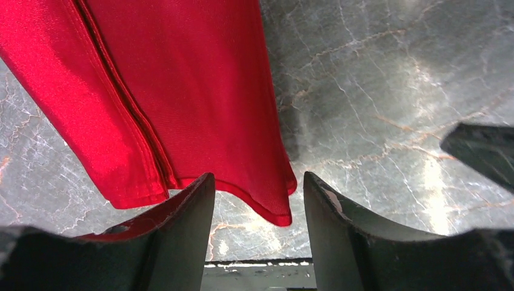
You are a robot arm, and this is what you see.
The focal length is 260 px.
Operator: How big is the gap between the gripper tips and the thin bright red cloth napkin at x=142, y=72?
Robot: 90 mm.
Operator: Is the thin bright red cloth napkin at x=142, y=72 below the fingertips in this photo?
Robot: No.
